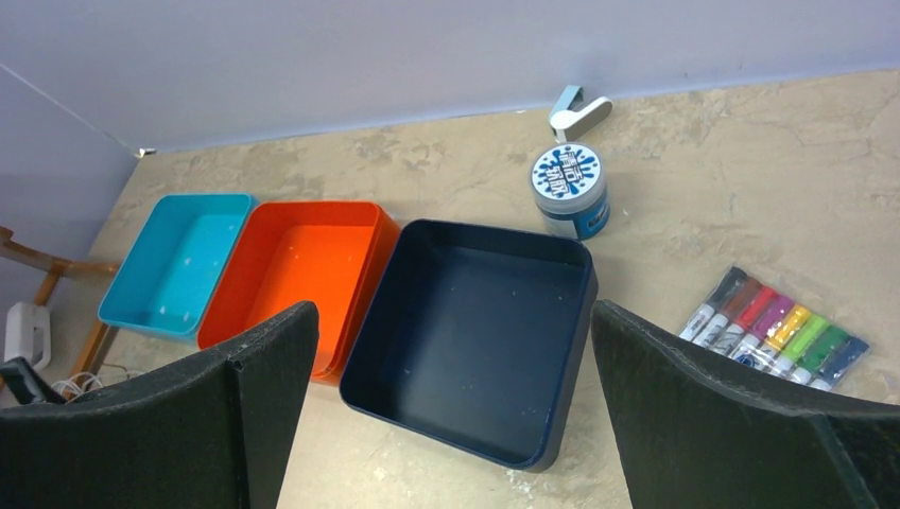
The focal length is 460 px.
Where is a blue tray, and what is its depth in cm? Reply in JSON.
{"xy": [154, 302], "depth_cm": 61.4}
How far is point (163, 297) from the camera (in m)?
0.616
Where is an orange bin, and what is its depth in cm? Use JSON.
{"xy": [313, 246], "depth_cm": 55.7}
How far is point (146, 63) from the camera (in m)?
0.603
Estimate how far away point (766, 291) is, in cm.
35.0
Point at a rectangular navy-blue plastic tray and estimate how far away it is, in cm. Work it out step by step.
Position in the image: (461, 371)
Edges: (441, 440), (514, 231)
Size in pixels = √((514 - 441)² + (440 - 231)²) = 221 px
Physical size ≈ 19.5 cm
Distance from the camera = focal length · physical size / size in pixels = 460 · 19.5 / 221 = 40.6 cm
